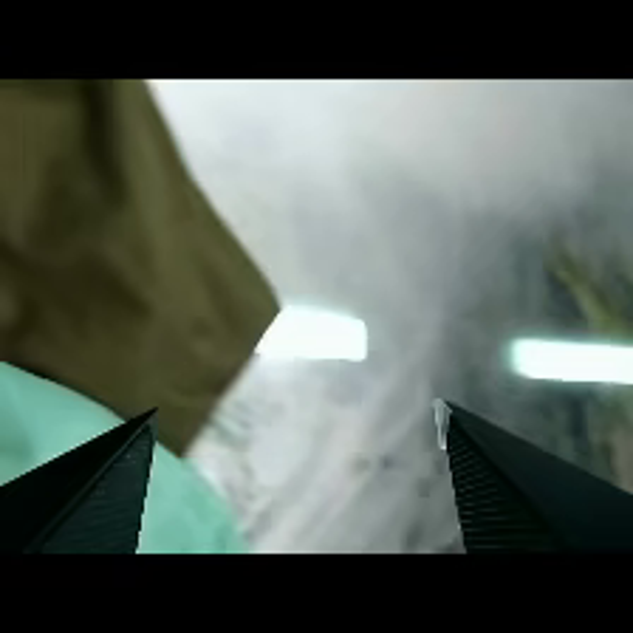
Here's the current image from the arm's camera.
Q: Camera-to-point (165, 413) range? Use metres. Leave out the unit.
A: 0.389
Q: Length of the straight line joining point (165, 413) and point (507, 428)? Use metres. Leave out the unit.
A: 0.279
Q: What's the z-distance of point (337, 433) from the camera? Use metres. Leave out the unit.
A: 0.447
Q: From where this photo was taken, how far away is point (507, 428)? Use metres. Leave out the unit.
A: 0.529
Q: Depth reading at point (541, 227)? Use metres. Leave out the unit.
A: 0.583
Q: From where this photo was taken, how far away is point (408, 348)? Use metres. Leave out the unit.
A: 0.485
